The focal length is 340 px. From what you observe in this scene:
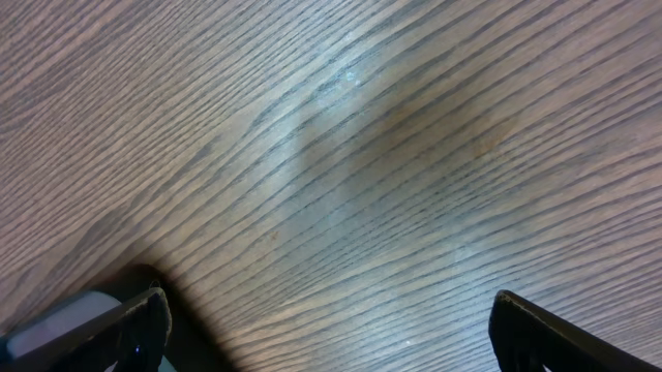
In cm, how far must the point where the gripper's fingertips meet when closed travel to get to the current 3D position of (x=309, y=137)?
12.3

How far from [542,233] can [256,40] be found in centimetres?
20.1

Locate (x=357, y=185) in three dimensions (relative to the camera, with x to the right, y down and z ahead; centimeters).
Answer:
(1.8, 0.1, 20.4)

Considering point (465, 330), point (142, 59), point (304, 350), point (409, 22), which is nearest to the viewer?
point (409, 22)

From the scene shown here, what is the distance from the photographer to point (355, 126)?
19.4 cm

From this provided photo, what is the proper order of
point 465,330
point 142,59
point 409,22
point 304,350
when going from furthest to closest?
point 304,350 → point 465,330 → point 142,59 → point 409,22

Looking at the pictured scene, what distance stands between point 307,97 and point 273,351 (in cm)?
18.6

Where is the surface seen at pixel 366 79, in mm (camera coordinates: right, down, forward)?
(22, -59, 186)

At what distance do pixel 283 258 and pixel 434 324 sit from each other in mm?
111

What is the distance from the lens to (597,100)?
0.175 metres

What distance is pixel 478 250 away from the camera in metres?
0.207

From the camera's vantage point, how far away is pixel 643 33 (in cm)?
16.4

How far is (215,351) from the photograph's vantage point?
25.5 cm

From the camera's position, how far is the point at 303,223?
8.51 inches

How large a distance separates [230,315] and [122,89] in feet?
0.554

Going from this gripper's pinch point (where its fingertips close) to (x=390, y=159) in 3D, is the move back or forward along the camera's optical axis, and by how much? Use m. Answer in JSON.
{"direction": "forward", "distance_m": 0.103}

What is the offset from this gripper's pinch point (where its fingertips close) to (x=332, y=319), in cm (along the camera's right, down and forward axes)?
(0.3, 6.0, 14.0)

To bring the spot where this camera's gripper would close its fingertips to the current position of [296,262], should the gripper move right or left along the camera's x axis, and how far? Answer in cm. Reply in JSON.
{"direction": "left", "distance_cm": 2.1}

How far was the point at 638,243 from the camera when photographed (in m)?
0.193

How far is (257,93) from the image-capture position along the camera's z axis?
0.196 metres

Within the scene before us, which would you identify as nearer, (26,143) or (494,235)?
(494,235)

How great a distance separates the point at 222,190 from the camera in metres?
0.217

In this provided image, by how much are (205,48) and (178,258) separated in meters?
0.143

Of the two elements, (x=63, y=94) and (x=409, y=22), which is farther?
(x=63, y=94)

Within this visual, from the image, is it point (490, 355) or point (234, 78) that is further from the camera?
point (490, 355)

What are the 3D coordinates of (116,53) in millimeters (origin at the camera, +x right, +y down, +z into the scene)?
(-127, -79, 199)

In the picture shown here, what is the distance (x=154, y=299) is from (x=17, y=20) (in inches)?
8.74
